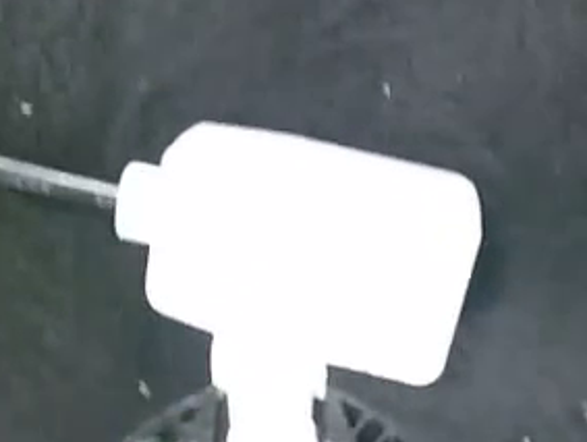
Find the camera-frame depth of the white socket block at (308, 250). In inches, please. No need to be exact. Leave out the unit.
5
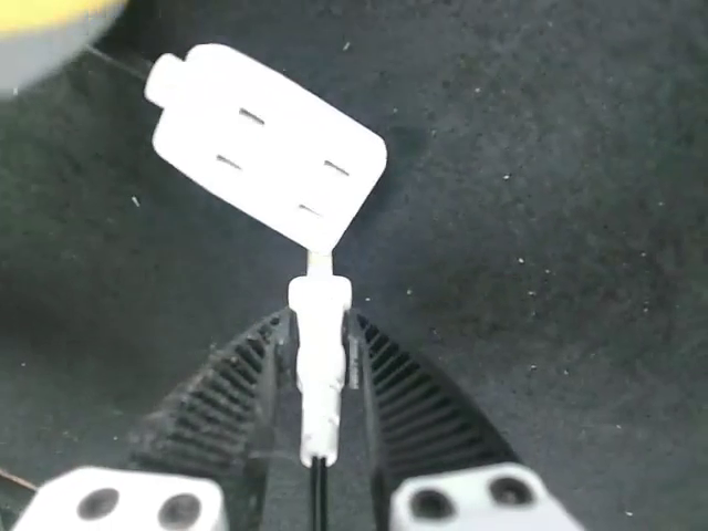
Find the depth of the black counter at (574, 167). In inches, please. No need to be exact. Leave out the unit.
5
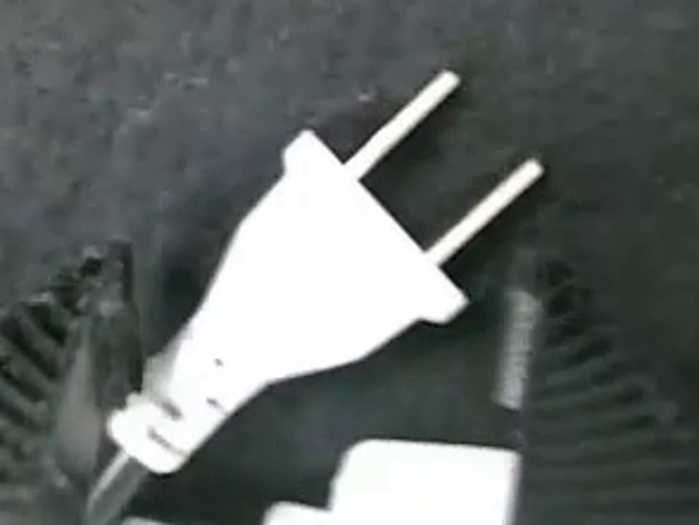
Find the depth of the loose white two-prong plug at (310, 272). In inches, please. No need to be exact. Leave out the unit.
4
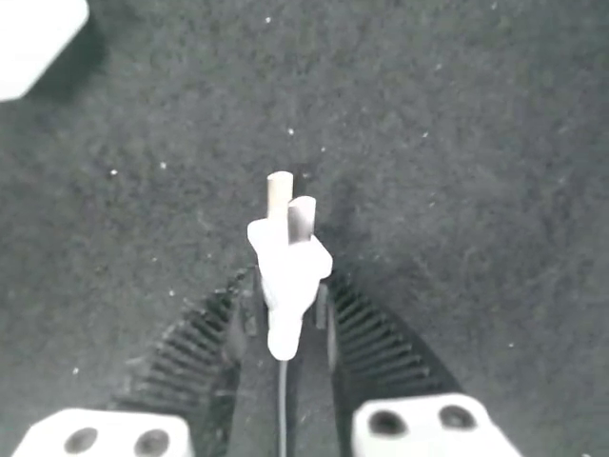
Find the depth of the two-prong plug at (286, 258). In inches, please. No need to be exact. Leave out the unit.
4
